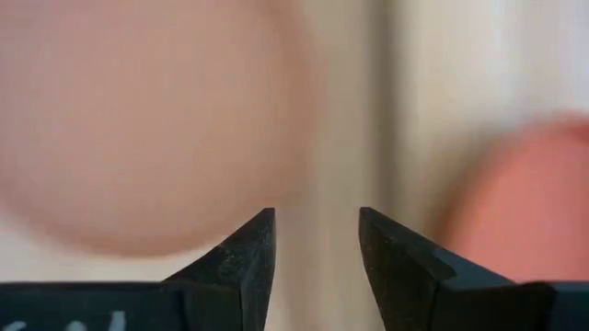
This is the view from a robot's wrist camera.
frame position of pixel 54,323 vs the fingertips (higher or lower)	Lower
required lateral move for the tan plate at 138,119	Left
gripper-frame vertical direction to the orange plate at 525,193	Down
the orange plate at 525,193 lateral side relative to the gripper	Right
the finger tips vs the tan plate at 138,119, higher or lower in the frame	Lower
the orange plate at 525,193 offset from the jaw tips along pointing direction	9.4 centimeters
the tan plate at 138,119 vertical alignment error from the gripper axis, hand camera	2.1 centimeters up
